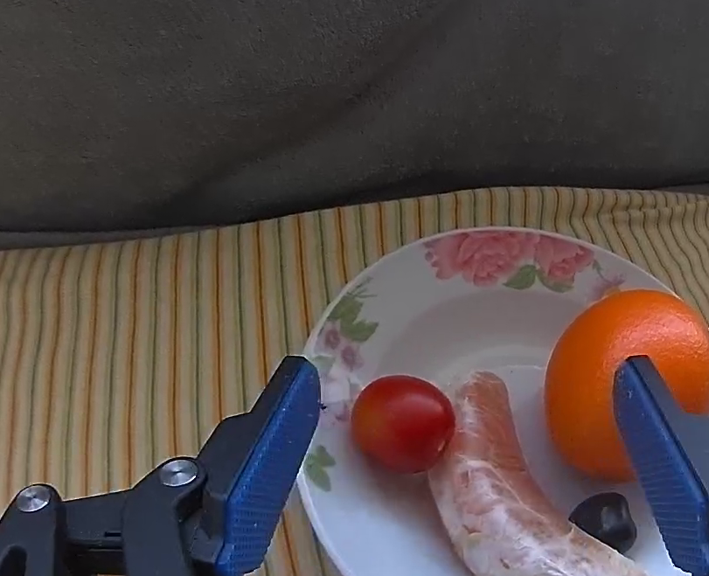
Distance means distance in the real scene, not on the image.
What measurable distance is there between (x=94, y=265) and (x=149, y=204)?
3.8 centimetres

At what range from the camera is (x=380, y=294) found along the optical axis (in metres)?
0.207

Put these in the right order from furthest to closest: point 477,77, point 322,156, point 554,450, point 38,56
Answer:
1. point 322,156
2. point 477,77
3. point 554,450
4. point 38,56

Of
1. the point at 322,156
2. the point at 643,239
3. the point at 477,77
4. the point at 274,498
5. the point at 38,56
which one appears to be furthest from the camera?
the point at 643,239

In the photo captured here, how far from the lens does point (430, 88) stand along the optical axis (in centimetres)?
21.7

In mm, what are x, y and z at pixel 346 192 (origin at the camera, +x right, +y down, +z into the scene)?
(-4, -45, 254)

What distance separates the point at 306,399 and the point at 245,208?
15.6 cm

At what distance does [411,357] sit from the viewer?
8.10 inches

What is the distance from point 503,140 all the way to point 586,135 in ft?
0.160

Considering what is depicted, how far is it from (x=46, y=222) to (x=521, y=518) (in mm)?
238

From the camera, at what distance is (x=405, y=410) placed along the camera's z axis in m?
0.164

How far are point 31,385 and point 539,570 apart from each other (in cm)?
20.0

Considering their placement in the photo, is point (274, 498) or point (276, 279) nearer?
point (274, 498)

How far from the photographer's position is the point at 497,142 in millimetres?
251

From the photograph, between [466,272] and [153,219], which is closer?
[466,272]

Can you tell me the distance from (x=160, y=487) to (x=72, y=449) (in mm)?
133

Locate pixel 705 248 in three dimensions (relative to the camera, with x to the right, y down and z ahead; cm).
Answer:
(20.1, -1.9, 26.3)

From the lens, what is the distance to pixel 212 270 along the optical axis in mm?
232

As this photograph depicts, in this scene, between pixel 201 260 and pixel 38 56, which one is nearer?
pixel 38 56

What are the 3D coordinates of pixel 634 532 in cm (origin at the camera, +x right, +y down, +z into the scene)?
(9.1, 8.8, 15.4)

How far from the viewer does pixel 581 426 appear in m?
0.158

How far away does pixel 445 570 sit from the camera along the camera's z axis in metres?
0.155

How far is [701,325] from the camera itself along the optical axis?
0.161 metres
